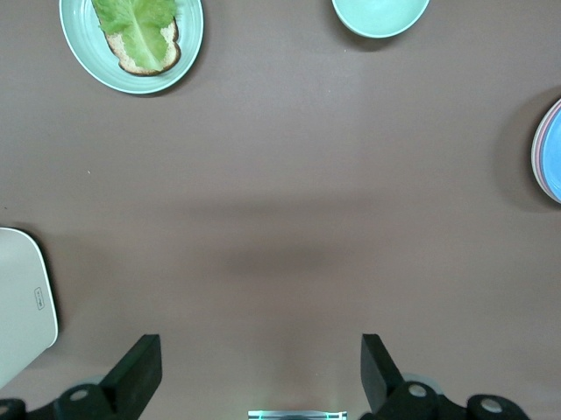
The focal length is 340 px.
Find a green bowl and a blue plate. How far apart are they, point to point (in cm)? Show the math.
Green bowl: pixel (371, 17), depth: about 48.0 cm
Blue plate: pixel (86, 41), depth: about 48.6 cm
Offset in the image plane: about 41.0 cm
Depth offset = 48.6 - 48.0 = 0.6 cm
Total distance = sqrt(offset in the image plane^2 + depth offset^2) = sqrt(41.0^2 + 0.6^2) = 41.0 cm
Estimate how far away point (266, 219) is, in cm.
56.2
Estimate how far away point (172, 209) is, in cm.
56.0
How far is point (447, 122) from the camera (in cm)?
52.4
